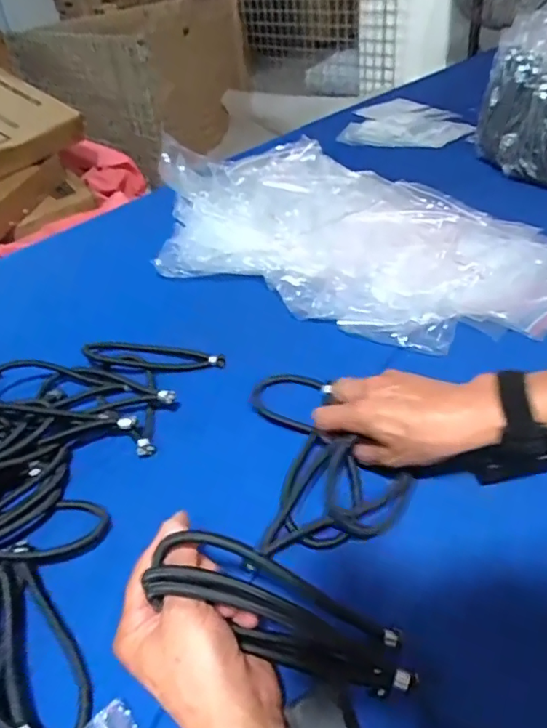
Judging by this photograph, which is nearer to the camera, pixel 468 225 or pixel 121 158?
pixel 468 225

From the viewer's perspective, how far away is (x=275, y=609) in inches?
12.40

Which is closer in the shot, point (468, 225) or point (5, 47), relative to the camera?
point (468, 225)

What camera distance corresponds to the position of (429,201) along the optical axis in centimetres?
79.3

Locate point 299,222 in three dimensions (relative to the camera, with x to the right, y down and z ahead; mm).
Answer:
(37, -202, 765)

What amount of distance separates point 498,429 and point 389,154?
939 mm

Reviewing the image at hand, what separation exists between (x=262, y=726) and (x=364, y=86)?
2.841 metres

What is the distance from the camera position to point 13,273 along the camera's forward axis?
889 mm

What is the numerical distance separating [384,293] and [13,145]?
137.3 cm

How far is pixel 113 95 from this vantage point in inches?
70.70

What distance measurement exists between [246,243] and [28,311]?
418 mm

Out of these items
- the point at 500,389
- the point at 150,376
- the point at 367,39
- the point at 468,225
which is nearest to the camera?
the point at 500,389

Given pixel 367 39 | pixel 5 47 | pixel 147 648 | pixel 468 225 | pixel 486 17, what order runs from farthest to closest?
pixel 367 39
pixel 5 47
pixel 486 17
pixel 468 225
pixel 147 648

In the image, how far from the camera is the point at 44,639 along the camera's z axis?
39.7cm

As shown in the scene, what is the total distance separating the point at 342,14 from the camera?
2470 mm

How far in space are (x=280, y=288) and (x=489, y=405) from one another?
371 millimetres

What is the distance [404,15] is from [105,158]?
1.466 metres

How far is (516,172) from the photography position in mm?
956

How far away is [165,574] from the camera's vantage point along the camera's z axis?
31.3 cm

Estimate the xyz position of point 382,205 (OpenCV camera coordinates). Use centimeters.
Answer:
(15.9, -22.9, 77.7)

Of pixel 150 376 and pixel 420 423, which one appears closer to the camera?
pixel 420 423

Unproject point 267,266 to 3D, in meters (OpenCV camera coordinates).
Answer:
(-0.009, -0.138, 0.754)

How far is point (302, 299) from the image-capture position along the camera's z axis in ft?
2.264
